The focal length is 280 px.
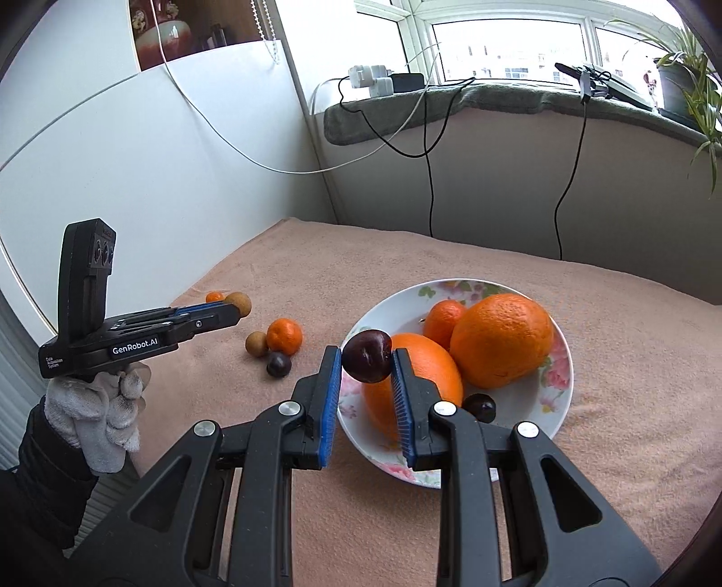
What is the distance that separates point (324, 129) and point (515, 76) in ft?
2.963

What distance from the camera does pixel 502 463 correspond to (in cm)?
6.2

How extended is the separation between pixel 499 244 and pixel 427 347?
1.186 feet

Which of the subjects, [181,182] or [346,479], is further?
[181,182]

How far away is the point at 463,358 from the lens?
0.525 feet

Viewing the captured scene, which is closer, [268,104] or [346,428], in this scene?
[346,428]

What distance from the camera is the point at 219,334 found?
315 millimetres

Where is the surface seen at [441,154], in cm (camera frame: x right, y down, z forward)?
(13.0, -21.6, 40.9)

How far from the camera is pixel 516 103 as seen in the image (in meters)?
0.289

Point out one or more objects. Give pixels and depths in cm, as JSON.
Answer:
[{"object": "mandarin", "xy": [284, 335], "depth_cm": 25.6}, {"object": "small dark plum", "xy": [479, 407], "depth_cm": 15.5}, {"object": "flowered plate", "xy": [557, 409], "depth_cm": 13.2}, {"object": "brown fruit", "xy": [239, 303], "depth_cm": 22.1}, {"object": "dark red plum", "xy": [367, 356], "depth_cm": 11.4}]

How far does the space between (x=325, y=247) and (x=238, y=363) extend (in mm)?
218

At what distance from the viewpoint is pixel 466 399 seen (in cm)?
16.6

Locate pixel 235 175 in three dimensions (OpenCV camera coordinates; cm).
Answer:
(-23.0, -19.8, 43.5)

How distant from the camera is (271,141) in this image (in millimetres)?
474

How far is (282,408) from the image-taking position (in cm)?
7.8

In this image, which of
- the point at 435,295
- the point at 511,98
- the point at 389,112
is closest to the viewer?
the point at 435,295

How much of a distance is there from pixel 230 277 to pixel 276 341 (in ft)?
0.735

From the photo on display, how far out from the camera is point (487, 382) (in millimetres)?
155
